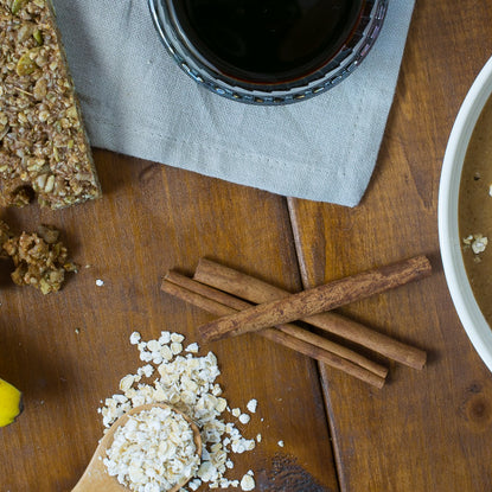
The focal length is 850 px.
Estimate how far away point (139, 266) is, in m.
0.297
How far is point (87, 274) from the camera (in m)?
0.296
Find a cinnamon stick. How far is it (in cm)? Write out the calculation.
Location: (320, 321)
Edges: (197, 267), (425, 362)
Apparent span = sqrt((425 - 197)**2 + (362 - 267)**2) = 247 px
Actual span ~ 8.5 cm
Distance = focal length * actual span / apparent span = 850 * 8.5 / 247 = 29.3 cm
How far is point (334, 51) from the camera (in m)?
0.267
